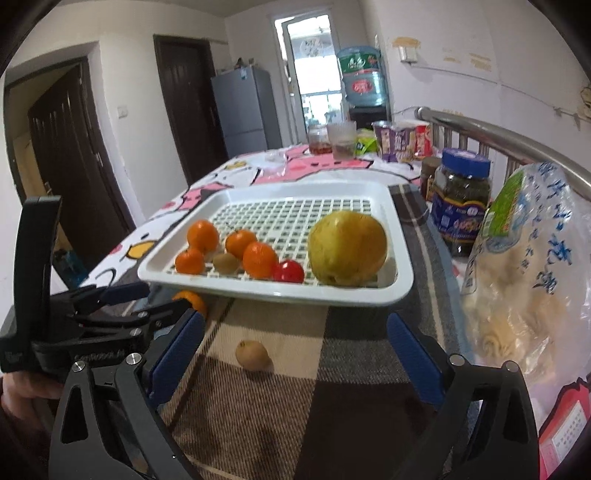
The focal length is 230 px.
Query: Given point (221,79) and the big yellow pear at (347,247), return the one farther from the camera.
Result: It would be point (221,79).
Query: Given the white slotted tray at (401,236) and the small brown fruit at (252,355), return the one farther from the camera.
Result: It would be the white slotted tray.
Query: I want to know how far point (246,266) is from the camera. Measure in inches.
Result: That's 8.8in.
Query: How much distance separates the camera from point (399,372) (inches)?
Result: Somewhere near 5.4in.
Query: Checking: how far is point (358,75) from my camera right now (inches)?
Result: Maybe 37.2in.
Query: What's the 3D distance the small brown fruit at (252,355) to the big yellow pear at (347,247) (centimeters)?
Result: About 10.8cm, straight-line.
